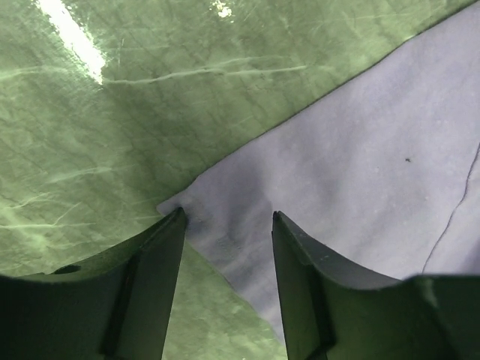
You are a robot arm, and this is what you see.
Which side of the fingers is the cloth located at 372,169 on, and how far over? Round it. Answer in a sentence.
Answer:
My estimate is 8 cm to the right.
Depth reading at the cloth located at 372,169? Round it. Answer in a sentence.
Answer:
The cloth located at 372,169 sits about 16 cm away.
